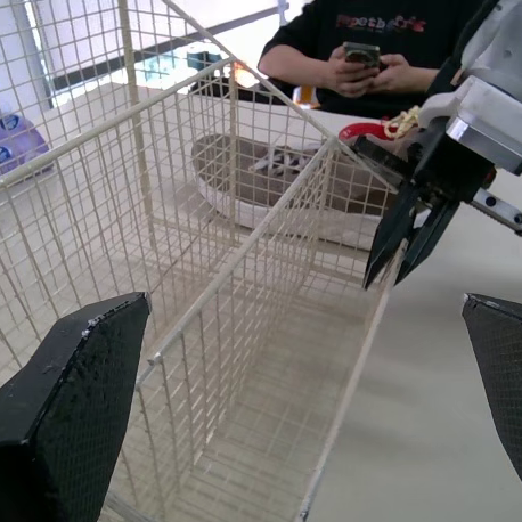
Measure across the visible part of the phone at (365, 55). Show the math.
Real size ≈ 6.4 cm
Opposite edges: (345, 52), (378, 57)
Size in the image = √((378 − 345)² + (57 − 52)²) = 33 px
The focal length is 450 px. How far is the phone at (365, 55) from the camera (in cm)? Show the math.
Distance from the camera = focal length × real size ÷ size in the image = 450 × 6.4 ÷ 33 = 87.3 cm
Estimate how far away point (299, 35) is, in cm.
101.1
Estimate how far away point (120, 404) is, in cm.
8.2
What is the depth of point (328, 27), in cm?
101.4
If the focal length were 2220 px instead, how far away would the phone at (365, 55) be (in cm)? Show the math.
Distance from the camera = focal length × real size ÷ size in the image = 2220 × 6.4 ÷ 33 = 430.5 cm
